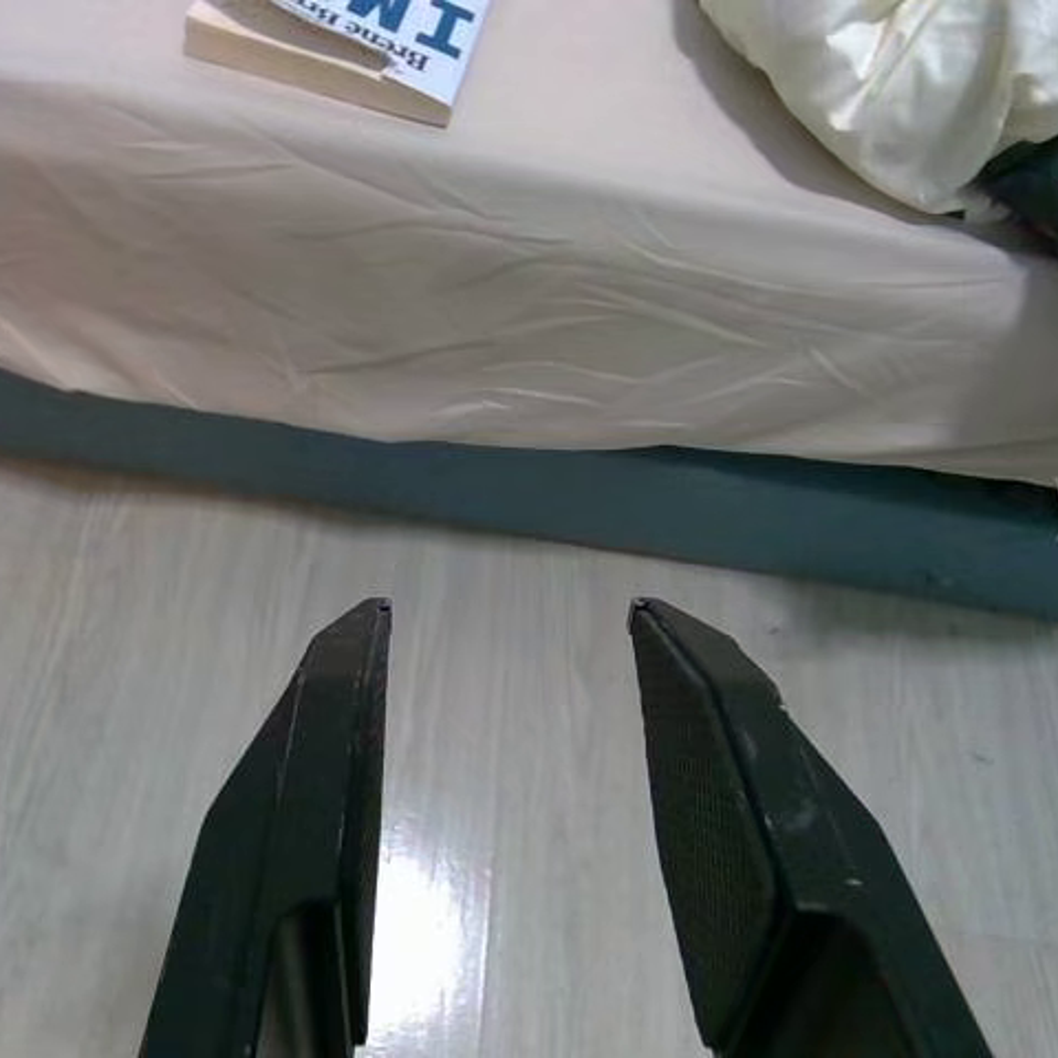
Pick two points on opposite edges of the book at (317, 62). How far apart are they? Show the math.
Real size ≈ 13.8 cm
Opposite edges: (217, 62), (468, 62)
Size in the image = 468 - 217 = 251 px
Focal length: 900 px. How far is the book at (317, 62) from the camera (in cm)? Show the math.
Depth = focal length · real size / size in the image = 900 · 13.8 / 251 = 49.5 cm
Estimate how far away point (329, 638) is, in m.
0.097
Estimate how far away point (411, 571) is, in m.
0.805
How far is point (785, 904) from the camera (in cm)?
6.5
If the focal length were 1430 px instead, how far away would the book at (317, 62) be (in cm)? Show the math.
Depth = focal length · real size / size in the image = 1430 · 13.8 / 251 = 78.6 cm
